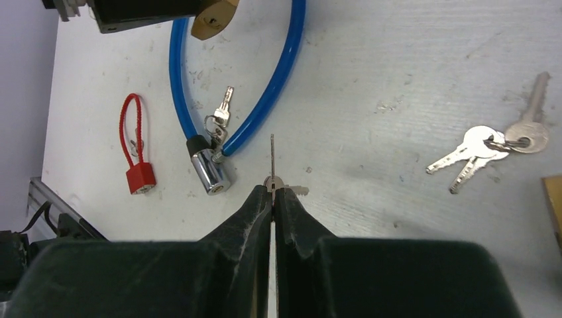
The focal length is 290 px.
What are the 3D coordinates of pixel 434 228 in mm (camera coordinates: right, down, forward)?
(99, 44, 182)

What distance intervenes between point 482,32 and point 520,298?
15.4 centimetres

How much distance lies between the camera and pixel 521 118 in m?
0.158

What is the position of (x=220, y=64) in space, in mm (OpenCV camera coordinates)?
(-61, -98, 298)

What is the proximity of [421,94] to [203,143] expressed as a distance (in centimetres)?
19.6

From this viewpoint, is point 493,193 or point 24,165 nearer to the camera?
point 493,193

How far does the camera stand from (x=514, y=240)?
0.159 metres

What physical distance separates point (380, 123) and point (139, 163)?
0.955ft

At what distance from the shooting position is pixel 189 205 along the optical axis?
32.2cm

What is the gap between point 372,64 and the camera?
207mm

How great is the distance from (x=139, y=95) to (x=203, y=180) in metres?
0.197

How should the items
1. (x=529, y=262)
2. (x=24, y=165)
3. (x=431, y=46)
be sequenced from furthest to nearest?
(x=24, y=165) → (x=431, y=46) → (x=529, y=262)

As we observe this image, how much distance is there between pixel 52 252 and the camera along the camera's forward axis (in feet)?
0.110

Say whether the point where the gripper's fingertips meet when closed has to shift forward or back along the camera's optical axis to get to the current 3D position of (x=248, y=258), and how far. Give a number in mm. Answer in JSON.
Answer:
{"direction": "back", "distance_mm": 83}

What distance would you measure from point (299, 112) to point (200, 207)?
154 millimetres

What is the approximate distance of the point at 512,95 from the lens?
161mm

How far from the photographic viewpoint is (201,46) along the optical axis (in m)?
0.316

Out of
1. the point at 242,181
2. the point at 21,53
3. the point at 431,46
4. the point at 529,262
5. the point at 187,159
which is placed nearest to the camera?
the point at 529,262

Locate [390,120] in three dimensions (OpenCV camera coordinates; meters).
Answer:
(0.078, -0.026, 0.199)

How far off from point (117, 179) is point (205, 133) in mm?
200

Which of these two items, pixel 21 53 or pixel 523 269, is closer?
pixel 523 269

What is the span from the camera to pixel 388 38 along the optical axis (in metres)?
0.201

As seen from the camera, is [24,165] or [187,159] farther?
[24,165]

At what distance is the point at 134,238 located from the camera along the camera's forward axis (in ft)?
1.271

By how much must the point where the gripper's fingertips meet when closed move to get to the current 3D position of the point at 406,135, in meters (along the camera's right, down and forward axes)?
(0.089, -0.034, 0.044)

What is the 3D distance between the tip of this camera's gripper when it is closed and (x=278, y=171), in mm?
104

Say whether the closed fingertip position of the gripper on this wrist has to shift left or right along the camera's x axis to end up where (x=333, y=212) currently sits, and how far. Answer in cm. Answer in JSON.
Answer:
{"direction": "right", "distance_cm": 4.5}
